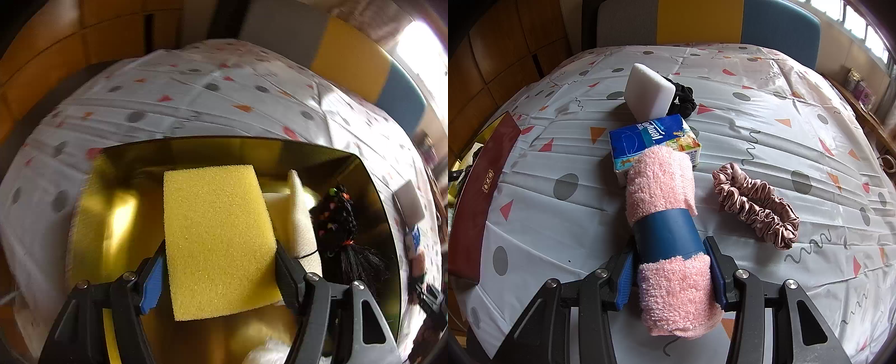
The estimated distance from the white sponge block at pixel column 649, row 91 to the rolled pink towel at pixel column 676, row 294 is seventeen centimetres.
The distance between the lens and the table at pixel column 811, row 140 is eighteen centimetres.
The direct distance between the table at pixel column 811, row 140 and the spot at column 726, row 315 works out to twenty-five centimetres.
The 3D distance between the black scrunchie at pixel column 686, row 99 and the blue Tempo tissue pack at pixel column 652, row 137 comes to eight centimetres.
